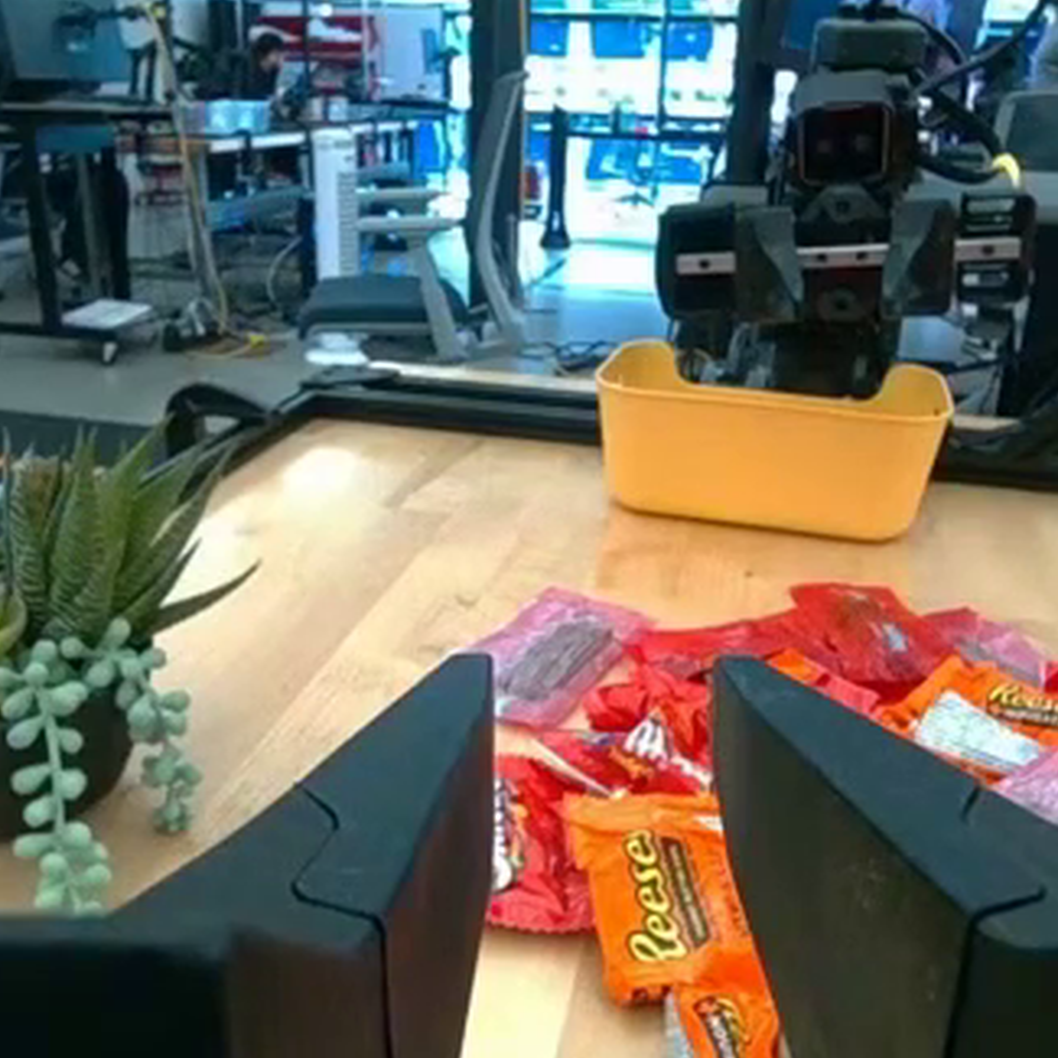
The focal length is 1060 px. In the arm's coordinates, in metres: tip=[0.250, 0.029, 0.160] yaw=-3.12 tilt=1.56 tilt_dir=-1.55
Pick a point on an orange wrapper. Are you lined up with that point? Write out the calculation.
Orange wrapper: at (642, 841)
Going straight down, the gripper lands: below the picture
Offset right in the picture ≈ 0.025 m
Offset up in the picture ≈ 0.165 m
Picture right, in the arm's axes = (cos(yaw), sin(yaw)) = (cos(-3.12), sin(-3.12)) = (-1.000, -0.022)
Picture up, in the arm's axes = (-sin(yaw), cos(yaw)) = (0.022, -1.000)
Move = offset right * picture right + offset up * picture up = 0.025 * (-1.000, -0.022) + 0.165 * (0.022, -1.000) = (-0.021, -0.166) m
New position = tip + move = (0.250, 0.029) + (-0.021, -0.166) = (0.229, -0.137) m
Distance to move = sqrt((-0.021)^2 + (-0.166)^2) = 0.167 m
Lined up (within 0.02 m)? 0.167 >= 0.02, so no
